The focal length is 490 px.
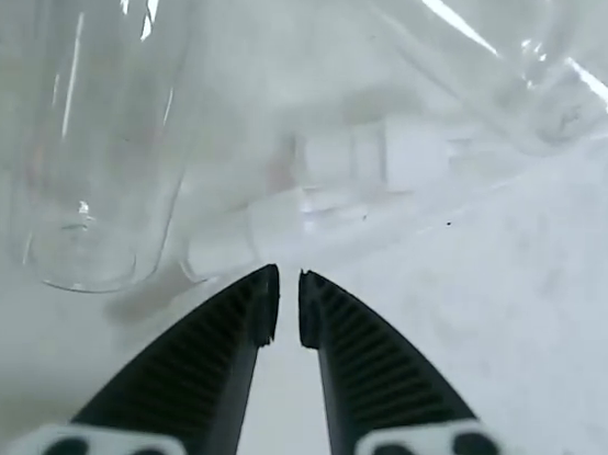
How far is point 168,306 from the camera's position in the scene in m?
0.179

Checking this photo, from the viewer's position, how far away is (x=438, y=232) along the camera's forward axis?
0.168 meters

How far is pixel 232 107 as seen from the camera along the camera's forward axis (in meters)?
0.153

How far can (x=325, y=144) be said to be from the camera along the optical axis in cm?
15.6

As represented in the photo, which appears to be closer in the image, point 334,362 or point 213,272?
point 334,362

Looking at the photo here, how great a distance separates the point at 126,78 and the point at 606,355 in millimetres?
196

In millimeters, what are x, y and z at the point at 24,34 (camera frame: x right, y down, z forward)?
(-82, -57, 147)

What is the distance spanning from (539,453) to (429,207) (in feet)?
0.403

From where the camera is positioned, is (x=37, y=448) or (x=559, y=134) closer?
(x=37, y=448)

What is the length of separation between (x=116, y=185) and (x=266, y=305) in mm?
71

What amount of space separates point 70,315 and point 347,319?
0.116m

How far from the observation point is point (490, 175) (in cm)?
16.0

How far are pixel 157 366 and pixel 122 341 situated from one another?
98 millimetres

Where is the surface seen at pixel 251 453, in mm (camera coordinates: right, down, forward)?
(-22, 97, 213)

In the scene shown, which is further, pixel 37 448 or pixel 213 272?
pixel 213 272

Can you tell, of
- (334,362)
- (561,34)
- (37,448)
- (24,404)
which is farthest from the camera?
(24,404)

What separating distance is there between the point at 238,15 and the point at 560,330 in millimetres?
156

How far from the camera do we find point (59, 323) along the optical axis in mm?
184

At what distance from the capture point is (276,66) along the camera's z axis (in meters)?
0.149

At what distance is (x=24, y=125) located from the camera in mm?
157

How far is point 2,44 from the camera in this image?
0.487 ft

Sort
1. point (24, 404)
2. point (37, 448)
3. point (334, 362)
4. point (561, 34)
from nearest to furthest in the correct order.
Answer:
point (37, 448), point (334, 362), point (561, 34), point (24, 404)

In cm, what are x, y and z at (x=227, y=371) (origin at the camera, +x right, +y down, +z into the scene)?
(-1.5, 2.9, 9.9)
